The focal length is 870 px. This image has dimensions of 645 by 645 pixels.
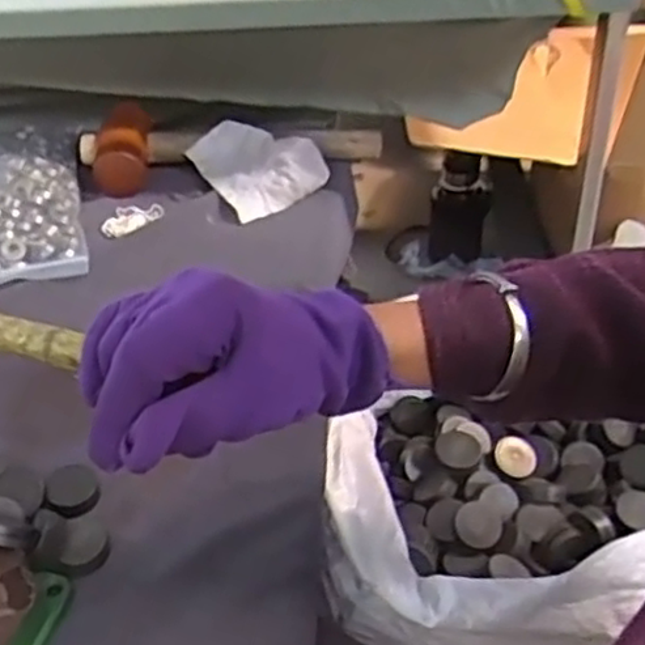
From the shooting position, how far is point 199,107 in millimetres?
994

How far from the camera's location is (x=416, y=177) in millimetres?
1793

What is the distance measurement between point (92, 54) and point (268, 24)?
184 millimetres

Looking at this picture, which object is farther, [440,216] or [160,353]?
[440,216]

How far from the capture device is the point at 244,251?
0.793m

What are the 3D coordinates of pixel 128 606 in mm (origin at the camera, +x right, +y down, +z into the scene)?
(-111, 162, 484)

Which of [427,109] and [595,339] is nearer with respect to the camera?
[595,339]

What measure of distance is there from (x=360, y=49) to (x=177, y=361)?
1.786ft

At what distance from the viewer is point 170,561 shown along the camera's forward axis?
19.84 inches

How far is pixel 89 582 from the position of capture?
0.491 meters

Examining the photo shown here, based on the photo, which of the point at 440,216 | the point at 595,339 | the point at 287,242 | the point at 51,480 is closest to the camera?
the point at 595,339

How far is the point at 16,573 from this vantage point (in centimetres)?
46.6

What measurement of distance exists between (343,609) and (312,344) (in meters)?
0.264

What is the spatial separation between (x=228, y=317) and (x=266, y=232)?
46.2cm

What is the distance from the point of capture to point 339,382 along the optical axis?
15.06 inches

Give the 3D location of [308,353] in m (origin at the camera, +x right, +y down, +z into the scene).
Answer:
(-0.007, 0.013, 0.367)

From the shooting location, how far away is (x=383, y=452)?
28.96 inches

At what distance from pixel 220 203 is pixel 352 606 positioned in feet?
1.318

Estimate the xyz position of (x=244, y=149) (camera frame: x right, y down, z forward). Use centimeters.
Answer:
(-7.8, -16.9, 84.8)

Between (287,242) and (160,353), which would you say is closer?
(160,353)

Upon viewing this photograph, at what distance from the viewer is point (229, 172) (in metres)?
0.837

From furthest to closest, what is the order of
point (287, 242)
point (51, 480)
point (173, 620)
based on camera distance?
1. point (287, 242)
2. point (51, 480)
3. point (173, 620)

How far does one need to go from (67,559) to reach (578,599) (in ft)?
0.968
